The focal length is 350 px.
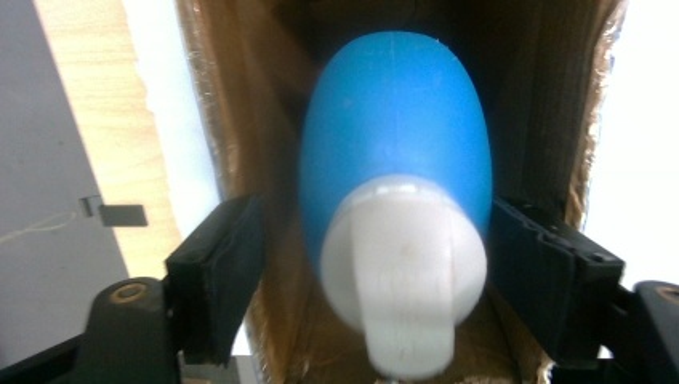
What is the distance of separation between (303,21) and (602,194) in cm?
23.7

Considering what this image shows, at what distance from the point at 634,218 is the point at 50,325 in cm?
172.1

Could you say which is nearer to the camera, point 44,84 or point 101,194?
point 101,194

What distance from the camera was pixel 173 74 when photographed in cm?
26.3

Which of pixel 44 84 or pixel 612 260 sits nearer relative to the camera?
pixel 612 260

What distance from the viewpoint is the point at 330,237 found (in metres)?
0.062

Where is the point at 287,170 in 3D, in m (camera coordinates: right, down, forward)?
(-0.023, -0.010, 0.152)

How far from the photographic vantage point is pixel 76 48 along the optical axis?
0.898 feet

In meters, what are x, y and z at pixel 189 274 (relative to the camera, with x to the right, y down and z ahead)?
(-0.028, 0.015, 0.064)

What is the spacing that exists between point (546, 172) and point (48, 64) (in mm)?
1256

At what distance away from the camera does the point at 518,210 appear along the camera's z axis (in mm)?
82

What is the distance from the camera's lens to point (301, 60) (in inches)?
7.29

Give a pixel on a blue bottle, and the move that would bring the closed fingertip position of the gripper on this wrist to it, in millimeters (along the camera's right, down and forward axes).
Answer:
(396,136), offset (1, -18, -46)

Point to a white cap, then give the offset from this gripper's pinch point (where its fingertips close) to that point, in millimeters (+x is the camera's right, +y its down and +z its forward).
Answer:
(404, 264), offset (2, 5, -53)

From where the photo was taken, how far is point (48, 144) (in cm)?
102.9

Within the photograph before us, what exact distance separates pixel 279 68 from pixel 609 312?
13.5 cm

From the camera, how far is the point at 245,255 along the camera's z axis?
0.079 metres

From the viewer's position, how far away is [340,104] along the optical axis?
0.241 feet

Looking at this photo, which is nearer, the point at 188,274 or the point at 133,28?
the point at 188,274
